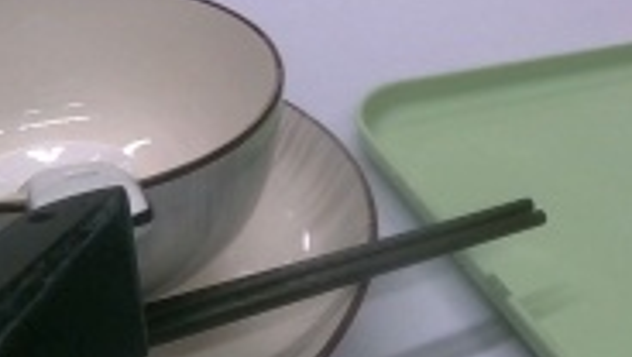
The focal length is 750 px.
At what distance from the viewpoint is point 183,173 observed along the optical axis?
0.16m

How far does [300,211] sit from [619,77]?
7.96 inches

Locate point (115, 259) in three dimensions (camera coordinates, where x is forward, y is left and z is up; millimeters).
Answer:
(87, 22, -9)

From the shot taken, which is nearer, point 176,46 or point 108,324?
point 108,324

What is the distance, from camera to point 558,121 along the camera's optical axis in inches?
12.36

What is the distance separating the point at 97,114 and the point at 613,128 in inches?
8.30

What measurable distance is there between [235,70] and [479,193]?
10.6cm

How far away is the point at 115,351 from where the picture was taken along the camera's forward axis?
8.6 centimetres

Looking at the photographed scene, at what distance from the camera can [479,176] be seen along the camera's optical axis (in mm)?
278

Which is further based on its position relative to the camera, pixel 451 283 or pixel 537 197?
pixel 537 197

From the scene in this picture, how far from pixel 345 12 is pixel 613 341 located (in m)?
0.24

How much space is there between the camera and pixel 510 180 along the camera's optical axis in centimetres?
27.8

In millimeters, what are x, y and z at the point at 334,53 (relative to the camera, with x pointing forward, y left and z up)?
(359, -10, 61)

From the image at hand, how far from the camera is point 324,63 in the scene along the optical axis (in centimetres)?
35.2

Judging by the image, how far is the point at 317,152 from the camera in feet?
0.80

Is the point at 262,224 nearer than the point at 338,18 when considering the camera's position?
Yes

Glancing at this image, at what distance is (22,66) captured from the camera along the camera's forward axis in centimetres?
23.2

